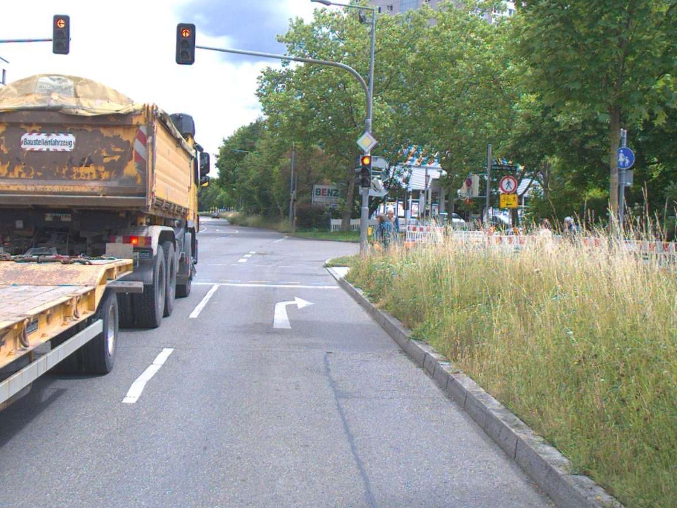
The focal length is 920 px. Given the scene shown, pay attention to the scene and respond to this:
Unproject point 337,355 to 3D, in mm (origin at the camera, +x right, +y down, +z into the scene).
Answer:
(-10, 1083, 10421)

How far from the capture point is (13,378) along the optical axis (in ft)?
16.7

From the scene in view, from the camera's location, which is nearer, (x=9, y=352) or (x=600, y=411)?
(x=9, y=352)

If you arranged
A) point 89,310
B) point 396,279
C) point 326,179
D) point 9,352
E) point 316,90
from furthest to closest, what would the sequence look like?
point 326,179, point 316,90, point 396,279, point 89,310, point 9,352

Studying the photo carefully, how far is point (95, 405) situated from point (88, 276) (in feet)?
3.28

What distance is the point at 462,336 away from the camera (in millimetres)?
9365

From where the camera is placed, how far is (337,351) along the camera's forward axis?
10877 millimetres

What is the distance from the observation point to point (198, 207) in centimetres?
1722

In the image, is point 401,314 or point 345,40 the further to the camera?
point 345,40

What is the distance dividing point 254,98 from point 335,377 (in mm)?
53429

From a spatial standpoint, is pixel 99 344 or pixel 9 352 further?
pixel 99 344

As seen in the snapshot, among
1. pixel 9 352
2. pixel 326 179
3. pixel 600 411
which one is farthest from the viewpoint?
pixel 326 179

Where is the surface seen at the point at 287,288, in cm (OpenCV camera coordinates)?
(-110, 70, 1994)

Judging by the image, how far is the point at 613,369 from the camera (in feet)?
20.6

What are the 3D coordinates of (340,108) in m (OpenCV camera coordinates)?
(0.13, -8.87, 58.86)

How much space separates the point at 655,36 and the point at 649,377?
734 cm

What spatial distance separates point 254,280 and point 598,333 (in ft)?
53.9

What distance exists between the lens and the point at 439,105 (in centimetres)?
6140

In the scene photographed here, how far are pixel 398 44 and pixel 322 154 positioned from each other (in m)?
19.5

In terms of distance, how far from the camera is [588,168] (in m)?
36.9

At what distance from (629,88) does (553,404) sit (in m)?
6.96

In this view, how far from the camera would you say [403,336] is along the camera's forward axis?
11674 millimetres

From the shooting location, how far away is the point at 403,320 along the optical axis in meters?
12.6
